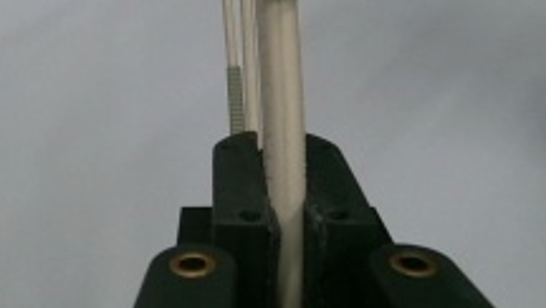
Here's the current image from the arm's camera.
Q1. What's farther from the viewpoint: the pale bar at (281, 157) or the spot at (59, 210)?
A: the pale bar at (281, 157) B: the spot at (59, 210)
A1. B

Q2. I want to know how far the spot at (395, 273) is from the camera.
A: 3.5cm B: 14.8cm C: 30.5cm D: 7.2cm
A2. D

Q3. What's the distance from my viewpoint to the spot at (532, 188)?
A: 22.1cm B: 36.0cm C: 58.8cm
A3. B

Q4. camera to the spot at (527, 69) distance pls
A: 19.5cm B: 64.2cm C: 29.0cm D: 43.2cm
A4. D

